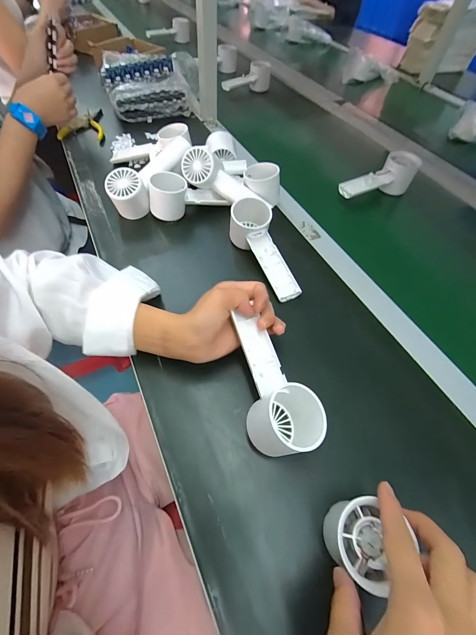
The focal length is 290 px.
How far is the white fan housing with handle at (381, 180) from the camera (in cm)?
52.0
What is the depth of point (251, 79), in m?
0.76
